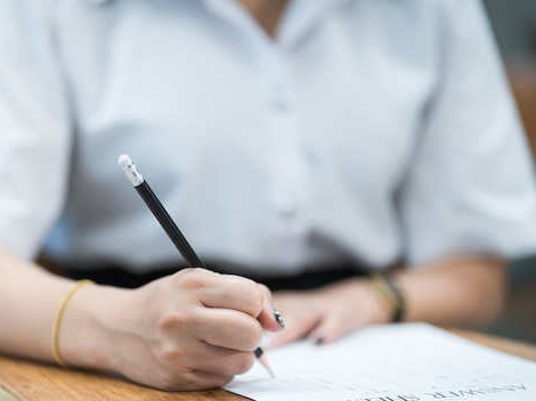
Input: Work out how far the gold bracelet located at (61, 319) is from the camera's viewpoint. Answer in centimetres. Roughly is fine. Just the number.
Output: 102
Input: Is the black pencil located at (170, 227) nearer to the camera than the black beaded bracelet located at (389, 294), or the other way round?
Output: black pencil
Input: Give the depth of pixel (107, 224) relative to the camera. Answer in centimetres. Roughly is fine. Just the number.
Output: 126
